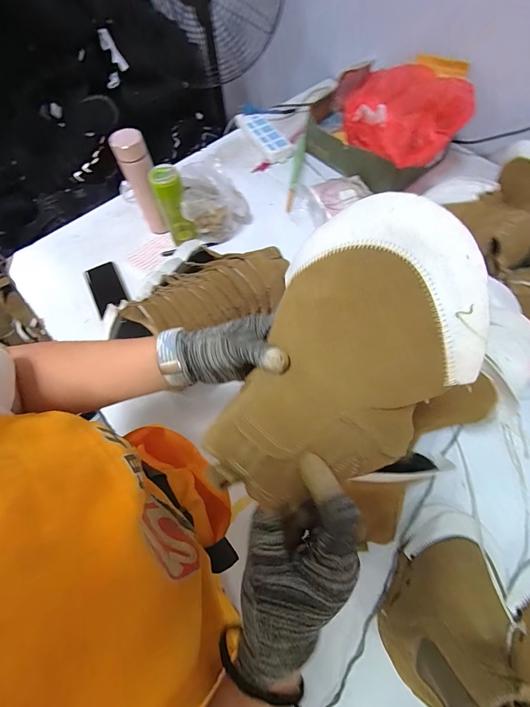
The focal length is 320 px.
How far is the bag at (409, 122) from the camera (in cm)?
80.8
